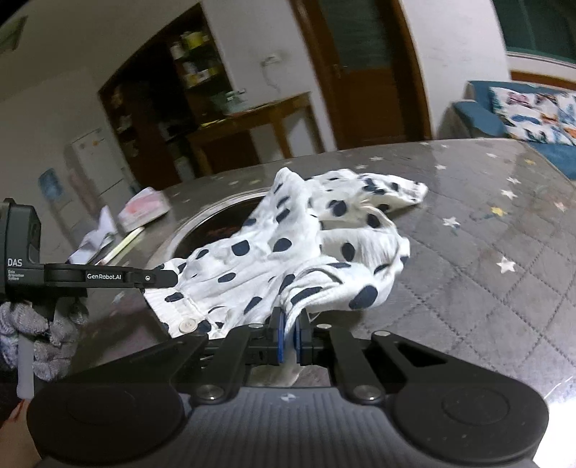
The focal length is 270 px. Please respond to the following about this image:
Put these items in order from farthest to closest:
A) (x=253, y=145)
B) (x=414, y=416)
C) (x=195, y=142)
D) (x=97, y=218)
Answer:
1. (x=97, y=218)
2. (x=253, y=145)
3. (x=195, y=142)
4. (x=414, y=416)

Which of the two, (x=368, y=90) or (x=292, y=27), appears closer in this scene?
(x=292, y=27)

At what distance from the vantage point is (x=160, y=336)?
0.273 meters

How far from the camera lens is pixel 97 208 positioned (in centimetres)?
280.7

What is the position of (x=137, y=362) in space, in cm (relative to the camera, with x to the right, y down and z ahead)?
(-4.2, 3.2, 6.2)

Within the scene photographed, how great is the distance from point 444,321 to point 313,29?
93.85 inches

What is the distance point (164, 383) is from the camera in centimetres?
5.4

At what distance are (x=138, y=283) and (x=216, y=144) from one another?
2827mm

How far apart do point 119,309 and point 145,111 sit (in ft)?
12.050

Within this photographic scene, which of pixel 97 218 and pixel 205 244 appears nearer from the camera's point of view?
pixel 205 244

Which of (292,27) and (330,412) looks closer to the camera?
(330,412)

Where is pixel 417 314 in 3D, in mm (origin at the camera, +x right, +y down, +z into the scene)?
(107, 53, 198)

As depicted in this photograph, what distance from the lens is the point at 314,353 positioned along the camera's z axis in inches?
3.58

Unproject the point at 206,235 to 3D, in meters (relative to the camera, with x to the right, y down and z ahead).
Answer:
(-0.143, -0.025, 0.462)

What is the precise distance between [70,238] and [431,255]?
3795 millimetres

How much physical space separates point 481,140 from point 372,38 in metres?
1.986

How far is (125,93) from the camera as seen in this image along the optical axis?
104.96 inches

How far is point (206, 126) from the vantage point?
1.833m

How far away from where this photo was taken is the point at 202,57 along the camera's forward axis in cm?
221.1

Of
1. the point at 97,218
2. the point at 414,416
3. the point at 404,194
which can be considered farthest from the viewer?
the point at 97,218

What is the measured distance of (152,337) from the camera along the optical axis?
276 millimetres

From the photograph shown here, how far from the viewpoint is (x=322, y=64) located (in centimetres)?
181.8

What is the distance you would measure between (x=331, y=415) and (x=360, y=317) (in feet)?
0.589
